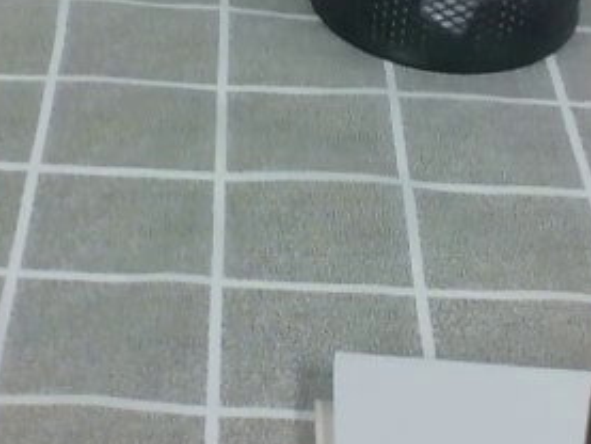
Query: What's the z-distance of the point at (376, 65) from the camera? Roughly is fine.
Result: around 38 cm
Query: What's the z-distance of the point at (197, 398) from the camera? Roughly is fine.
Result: around 28 cm
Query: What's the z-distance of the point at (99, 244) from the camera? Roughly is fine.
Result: around 32 cm
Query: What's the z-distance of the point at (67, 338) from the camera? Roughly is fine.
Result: around 29 cm
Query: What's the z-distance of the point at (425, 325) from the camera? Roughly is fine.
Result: around 30 cm
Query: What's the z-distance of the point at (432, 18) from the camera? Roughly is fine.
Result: around 37 cm
